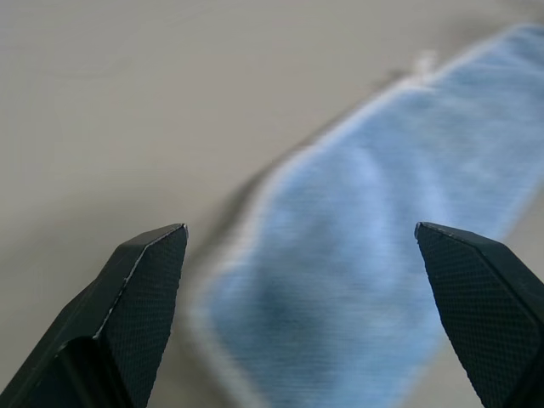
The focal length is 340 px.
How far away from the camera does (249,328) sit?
135mm

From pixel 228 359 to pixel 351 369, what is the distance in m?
0.05

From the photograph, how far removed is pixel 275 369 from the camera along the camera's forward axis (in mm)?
129

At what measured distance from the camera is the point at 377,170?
0.20 m

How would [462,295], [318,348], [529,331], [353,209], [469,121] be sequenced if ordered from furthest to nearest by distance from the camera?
[469,121] → [353,209] → [318,348] → [462,295] → [529,331]

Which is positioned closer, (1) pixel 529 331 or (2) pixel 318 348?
(1) pixel 529 331

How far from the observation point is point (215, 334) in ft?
0.44

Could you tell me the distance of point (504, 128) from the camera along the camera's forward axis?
23.4 cm

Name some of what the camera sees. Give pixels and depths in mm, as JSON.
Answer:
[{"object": "towel", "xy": [382, 255], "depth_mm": 164}]

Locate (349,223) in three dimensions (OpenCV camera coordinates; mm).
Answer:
(39, 9, 171)

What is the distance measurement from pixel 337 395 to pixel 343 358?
14 millimetres

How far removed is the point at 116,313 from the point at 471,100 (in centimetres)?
26.9

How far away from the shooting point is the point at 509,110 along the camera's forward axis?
0.803 ft

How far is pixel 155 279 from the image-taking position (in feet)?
0.26

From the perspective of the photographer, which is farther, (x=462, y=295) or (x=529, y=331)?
(x=462, y=295)

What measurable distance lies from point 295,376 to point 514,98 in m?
0.26

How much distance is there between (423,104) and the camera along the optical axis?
0.23 meters

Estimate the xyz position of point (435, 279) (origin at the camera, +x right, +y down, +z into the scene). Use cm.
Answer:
(4.6, 2.1, 9.4)
